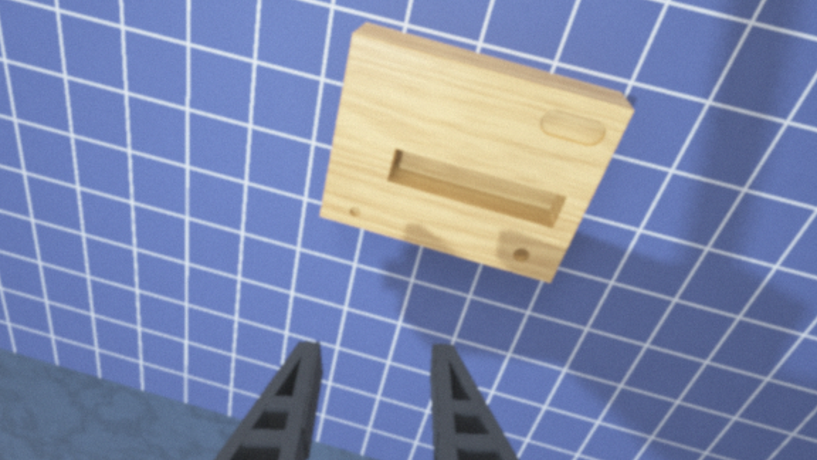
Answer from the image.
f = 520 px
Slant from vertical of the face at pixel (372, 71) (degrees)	90
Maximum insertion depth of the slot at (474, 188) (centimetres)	1.6
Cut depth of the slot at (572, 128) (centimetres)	0.4
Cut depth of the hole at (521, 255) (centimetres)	0.4
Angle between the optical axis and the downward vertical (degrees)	33
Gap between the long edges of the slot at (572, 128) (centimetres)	1.1
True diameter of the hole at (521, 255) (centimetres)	0.7
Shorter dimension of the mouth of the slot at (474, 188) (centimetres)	1.6
